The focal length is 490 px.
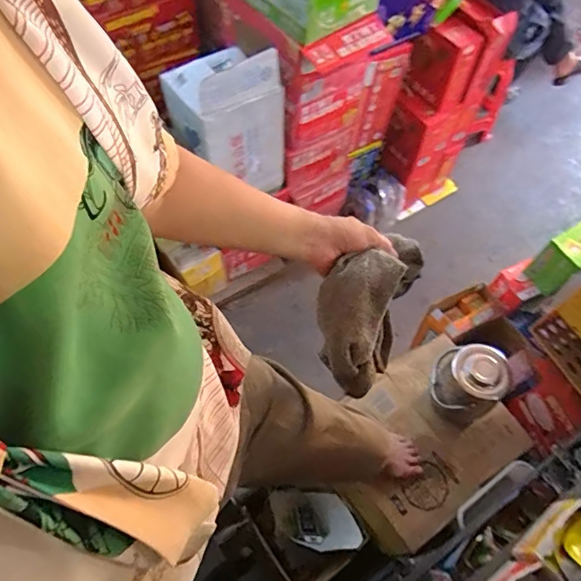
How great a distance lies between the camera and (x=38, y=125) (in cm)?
21.0

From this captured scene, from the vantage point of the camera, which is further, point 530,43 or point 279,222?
point 530,43

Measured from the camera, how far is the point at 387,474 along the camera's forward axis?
1.12 meters

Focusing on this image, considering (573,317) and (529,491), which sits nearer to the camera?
(529,491)

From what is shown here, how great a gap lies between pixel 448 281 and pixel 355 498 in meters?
1.33

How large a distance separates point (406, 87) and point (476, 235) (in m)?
0.86

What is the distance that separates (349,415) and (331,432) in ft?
0.19

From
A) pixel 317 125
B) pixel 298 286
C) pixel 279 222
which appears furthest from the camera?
pixel 298 286

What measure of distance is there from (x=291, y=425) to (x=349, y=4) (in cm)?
117.6

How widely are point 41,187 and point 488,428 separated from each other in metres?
1.30

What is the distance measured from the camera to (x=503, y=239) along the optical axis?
93.69 inches

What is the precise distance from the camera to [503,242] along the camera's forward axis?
92.89 inches

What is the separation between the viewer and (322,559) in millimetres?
1398

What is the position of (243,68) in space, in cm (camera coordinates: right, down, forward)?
(-12.7, -59.9, 132.4)

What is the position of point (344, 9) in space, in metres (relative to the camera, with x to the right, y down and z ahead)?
(0.146, -0.758, 1.325)

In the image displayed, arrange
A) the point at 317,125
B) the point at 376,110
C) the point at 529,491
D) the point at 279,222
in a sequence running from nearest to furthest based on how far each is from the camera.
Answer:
the point at 279,222 → the point at 529,491 → the point at 317,125 → the point at 376,110

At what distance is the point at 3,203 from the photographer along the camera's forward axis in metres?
0.19

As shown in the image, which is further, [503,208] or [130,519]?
[503,208]

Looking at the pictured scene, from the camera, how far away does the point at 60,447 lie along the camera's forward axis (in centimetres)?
20.7

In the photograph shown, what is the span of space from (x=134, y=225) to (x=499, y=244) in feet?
7.74

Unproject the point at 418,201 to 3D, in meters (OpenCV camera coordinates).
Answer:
(0.607, -0.420, 2.324)

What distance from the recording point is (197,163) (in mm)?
443

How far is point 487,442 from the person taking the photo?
1.25 m
